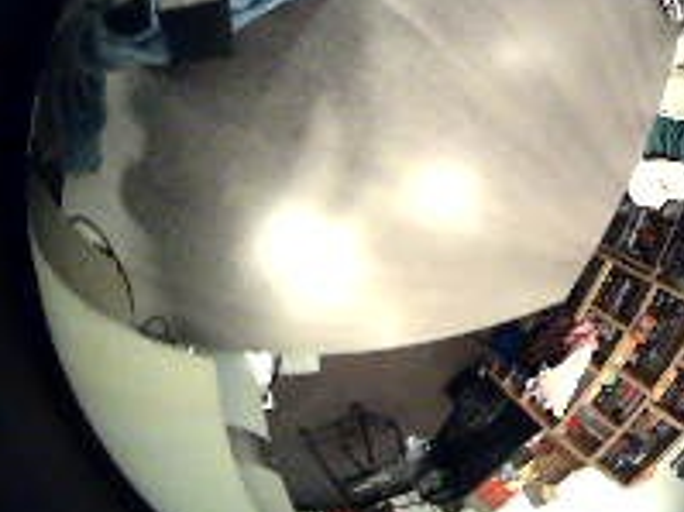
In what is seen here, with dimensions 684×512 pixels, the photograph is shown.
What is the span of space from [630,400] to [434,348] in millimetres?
1457

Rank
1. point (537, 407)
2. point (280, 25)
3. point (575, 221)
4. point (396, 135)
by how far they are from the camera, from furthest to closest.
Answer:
point (537, 407) > point (575, 221) > point (396, 135) > point (280, 25)

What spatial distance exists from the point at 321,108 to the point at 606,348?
90.42 inches

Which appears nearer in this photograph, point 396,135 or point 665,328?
point 396,135

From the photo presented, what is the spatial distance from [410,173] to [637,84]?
0.454m

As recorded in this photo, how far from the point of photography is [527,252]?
11.45 inches

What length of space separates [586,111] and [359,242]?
325 millimetres

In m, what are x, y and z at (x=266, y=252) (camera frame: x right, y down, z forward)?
(-0.060, -0.001, 0.225)

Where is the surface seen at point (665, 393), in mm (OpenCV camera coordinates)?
(1785, 1181, 739)

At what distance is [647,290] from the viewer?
954mm

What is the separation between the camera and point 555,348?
105.3 centimetres

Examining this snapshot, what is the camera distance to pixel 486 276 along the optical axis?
0.292 m

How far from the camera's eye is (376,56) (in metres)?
0.154

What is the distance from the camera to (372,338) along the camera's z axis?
0.298 m

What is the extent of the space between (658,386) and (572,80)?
198.9 cm

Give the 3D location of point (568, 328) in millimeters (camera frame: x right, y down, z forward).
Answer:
(1108, 481, 1027)

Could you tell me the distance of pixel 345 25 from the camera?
0.141 meters

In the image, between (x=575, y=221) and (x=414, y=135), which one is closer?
(x=414, y=135)

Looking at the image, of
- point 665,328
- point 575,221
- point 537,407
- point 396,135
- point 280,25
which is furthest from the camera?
point 537,407

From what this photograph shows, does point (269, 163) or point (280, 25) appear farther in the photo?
point (269, 163)

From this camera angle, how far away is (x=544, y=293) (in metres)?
0.358

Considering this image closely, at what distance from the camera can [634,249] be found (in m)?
1.007
